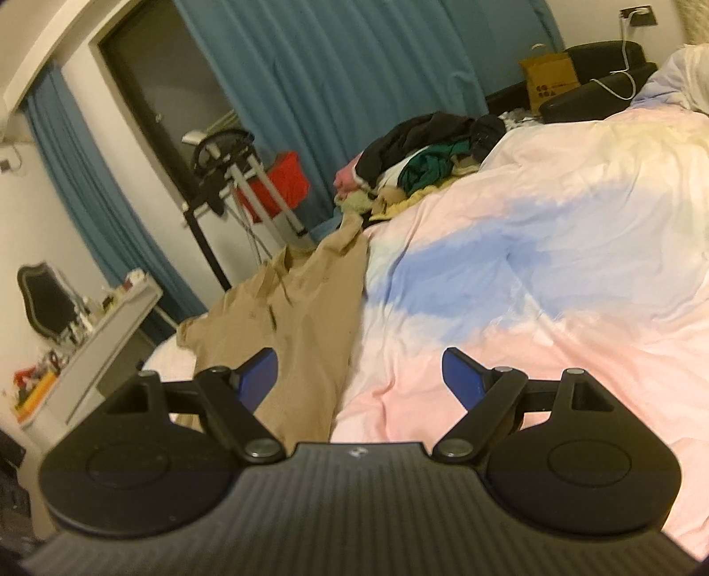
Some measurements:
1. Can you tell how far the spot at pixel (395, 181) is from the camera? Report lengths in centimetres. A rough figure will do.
About 119 cm
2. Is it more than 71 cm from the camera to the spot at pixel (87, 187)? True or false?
True
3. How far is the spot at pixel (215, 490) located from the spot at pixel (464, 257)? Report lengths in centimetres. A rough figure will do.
About 45 cm
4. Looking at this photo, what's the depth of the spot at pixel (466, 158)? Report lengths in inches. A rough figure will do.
About 46 in
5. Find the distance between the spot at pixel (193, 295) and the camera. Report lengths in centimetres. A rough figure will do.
About 193 cm
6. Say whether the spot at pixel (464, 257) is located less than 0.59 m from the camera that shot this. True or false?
True
